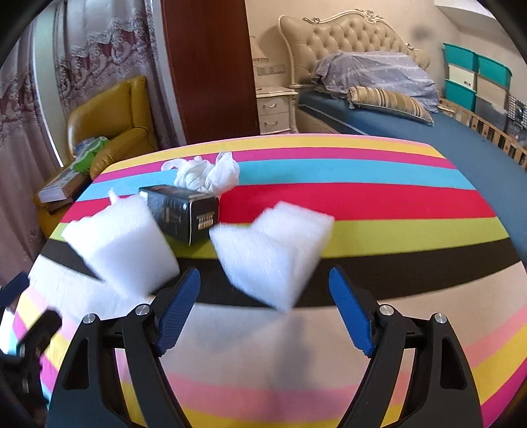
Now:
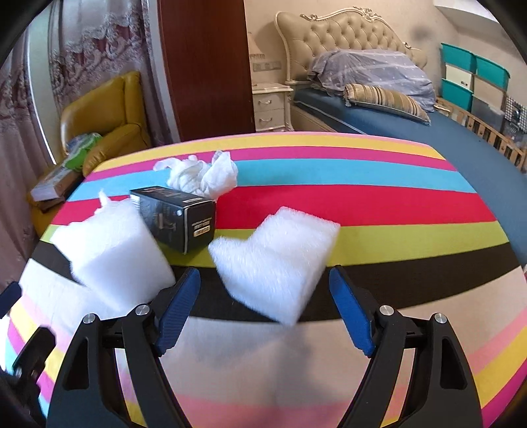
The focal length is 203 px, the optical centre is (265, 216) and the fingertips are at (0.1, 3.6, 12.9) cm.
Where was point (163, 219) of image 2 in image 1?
[170, 212]
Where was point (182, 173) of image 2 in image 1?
[188, 172]
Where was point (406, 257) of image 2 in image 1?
[402, 250]
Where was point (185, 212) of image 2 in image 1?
[190, 206]
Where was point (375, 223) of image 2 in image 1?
[373, 217]
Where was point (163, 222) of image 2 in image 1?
[169, 215]
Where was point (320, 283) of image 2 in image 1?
[316, 272]
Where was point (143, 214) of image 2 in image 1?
[151, 208]
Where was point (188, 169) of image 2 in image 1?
[193, 168]
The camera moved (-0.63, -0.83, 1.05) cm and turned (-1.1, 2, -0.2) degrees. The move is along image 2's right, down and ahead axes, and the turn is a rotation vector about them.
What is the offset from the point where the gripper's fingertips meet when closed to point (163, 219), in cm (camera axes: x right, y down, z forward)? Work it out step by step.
In image 1: (170, 212)
Lens distortion: too large to triangulate
Depth ≈ 14.4 cm
Right of the camera ≈ -7.9 cm
Down from the camera ≈ 0.2 cm
Offset = (right, down, depth) − fingertips = (-7.9, 0.2, 14.4) − (0.1, 3.6, 12.9) = (-8.0, -3.4, 1.5) cm
Between the fingers? no
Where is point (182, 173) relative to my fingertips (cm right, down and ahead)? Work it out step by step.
In image 1: (188, 172)
Lens distortion: small
Without the rotation = (188, 172) rotated by (1.1, -2, 0.2) degrees = (180, 167)
Shift in y = 167 − 173 = -6 px, too small to triangulate
Depth ≈ 17.9 cm
Right of the camera ≈ -7.9 cm
Down from the camera ≈ -4.1 cm
Offset = (right, down, depth) − fingertips = (-7.9, -4.1, 17.9) − (0.1, 3.6, 12.9) = (-8.0, -7.7, 5.0) cm
Between the fingers? no
